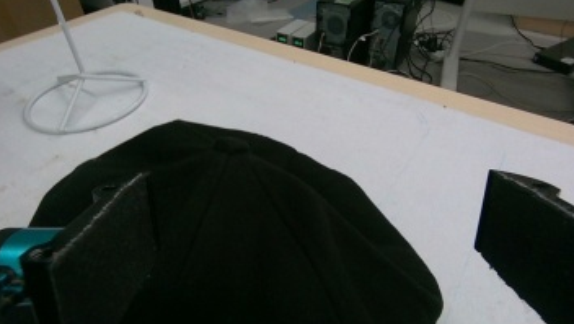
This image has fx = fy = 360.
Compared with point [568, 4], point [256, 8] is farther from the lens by 2.7 feet.
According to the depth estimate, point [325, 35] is 5.3 feet from the camera.
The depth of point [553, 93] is 5.1 feet.
